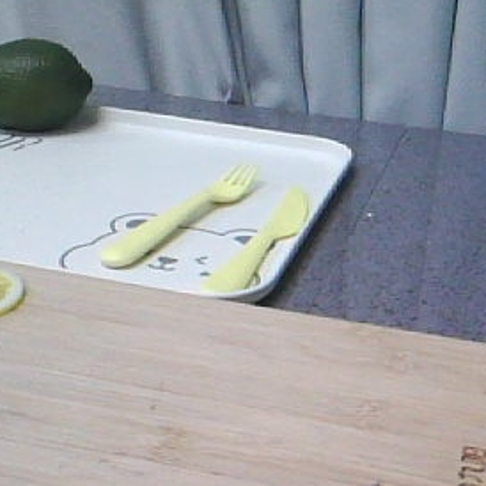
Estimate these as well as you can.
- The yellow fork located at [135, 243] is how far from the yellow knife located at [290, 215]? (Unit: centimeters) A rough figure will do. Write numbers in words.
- Eleven centimetres.
